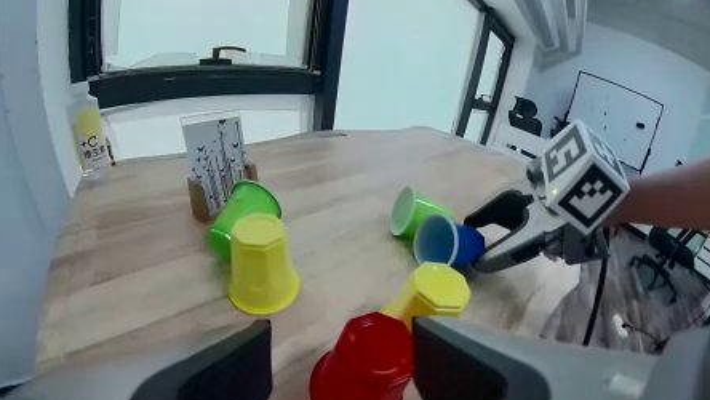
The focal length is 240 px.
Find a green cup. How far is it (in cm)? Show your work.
Pixel: (250, 199)
Edge pixels: (208, 241), (268, 191)
Size in the image = sqrt((268 - 208)^2 + (241 - 191)^2) = 78 px
Actual size ≈ 9.0 cm
Distance from the camera = focal length * actual size / size in the image = 240 * 9.0 / 78 = 27.7 cm
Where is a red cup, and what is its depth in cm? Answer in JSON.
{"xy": [355, 386], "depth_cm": 11.5}
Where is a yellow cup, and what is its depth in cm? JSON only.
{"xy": [263, 276], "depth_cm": 20.0}
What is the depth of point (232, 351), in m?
0.062
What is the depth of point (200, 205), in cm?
31.4
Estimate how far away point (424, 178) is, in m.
0.551
